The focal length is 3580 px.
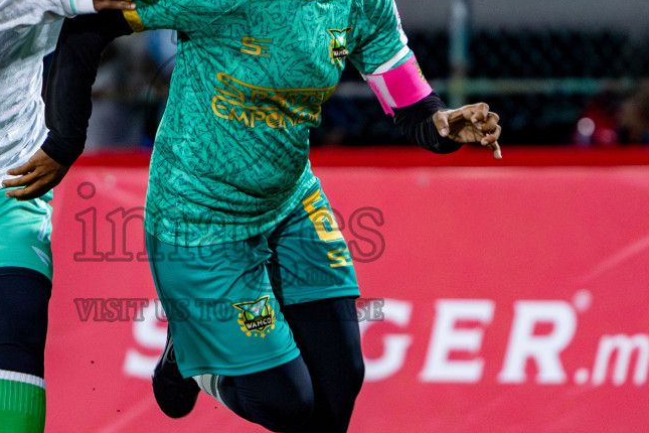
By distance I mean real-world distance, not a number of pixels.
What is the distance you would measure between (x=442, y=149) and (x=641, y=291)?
4945 mm

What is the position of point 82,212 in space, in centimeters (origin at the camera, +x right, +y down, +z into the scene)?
(-103, -1, 1522)

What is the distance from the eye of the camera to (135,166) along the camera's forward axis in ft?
50.5

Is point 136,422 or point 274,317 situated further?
point 136,422

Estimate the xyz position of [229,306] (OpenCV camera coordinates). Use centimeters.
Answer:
(-25, 24, 951)

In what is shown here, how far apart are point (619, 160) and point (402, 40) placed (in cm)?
500

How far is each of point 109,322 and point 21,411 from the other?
595 cm

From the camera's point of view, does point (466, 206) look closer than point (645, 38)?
Yes

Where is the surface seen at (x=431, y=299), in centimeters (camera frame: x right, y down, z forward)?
(44, 34, 1491)

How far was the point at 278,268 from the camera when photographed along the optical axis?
32.4 feet

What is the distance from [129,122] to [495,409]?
152 inches

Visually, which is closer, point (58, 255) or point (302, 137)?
point (302, 137)

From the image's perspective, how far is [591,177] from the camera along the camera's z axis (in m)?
14.9

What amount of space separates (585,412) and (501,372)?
15.4 inches

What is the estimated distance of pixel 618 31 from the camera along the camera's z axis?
17502 millimetres

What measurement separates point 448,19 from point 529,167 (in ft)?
14.3

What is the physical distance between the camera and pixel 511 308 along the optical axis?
14.8m

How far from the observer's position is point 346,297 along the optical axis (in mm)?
9994

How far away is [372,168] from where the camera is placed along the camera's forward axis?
15.3 m

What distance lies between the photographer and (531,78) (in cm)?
1704

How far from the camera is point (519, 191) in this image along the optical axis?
589 inches

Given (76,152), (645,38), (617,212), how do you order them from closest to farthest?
(76,152) → (617,212) → (645,38)

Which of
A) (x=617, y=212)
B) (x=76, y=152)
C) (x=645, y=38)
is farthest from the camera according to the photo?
(x=645, y=38)
